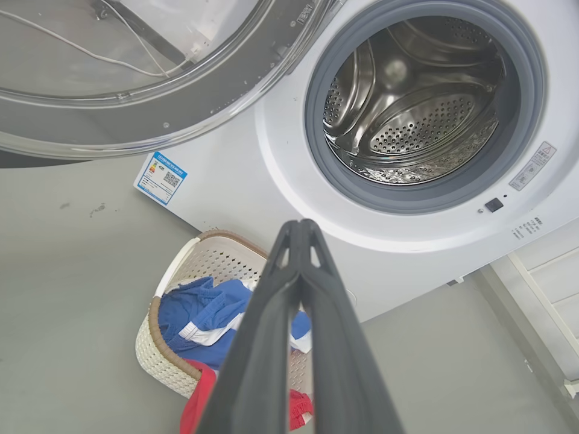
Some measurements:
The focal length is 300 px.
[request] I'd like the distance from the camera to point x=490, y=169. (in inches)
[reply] roughly 17.6 inches
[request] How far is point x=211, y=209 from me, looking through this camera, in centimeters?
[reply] roughly 60.6 centimeters
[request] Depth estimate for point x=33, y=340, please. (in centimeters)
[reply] roughly 42.0 centimeters
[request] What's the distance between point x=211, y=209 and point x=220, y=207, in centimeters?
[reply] roughly 2.3 centimeters
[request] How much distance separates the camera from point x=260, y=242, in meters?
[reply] roughly 0.628 meters
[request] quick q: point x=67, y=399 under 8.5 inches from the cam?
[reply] nope
